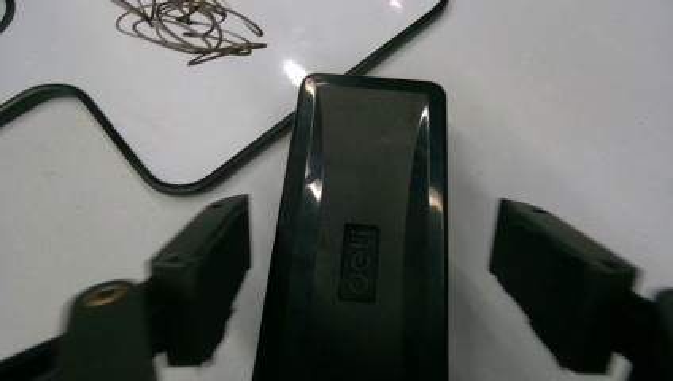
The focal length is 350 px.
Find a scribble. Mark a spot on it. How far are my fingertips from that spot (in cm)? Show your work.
Where the fingertips would meet: pixel (362, 216), depth ~ 11.2 cm
Scribble: pixel (178, 24), depth ~ 15.3 cm
Forward = object depth - fingertip depth = 15.3 - 11.2 = 4.1 cm
Right of the fingertips ~ -7.9 cm
Down from the fingertips ~ -8.3 cm
Straight-line distance = sqrt(forward**2 + right**2 + down**2) = sqrt(4.1**2 + (-7.9)**2 + (-8.3)**2) = 12.2 cm
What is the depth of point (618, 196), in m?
0.124
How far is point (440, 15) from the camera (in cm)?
15.4
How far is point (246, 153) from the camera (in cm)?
13.0
